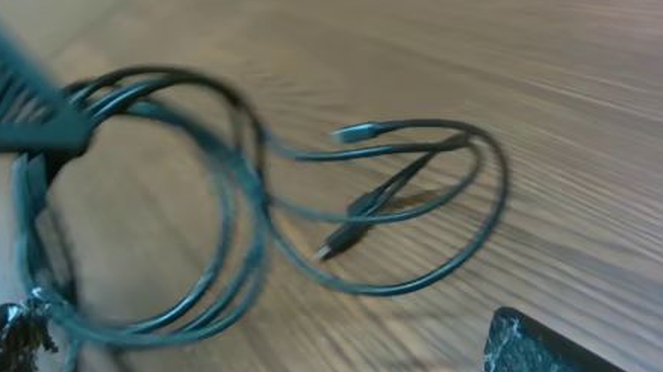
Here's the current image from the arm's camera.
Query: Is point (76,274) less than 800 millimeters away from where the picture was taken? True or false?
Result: true
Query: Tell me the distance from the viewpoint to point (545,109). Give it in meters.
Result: about 0.390 meters
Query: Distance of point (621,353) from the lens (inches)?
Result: about 10.9 inches
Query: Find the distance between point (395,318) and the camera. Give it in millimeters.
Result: about 325 millimeters
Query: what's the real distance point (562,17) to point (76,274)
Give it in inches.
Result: about 19.8 inches
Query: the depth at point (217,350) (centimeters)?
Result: about 35.0 centimeters
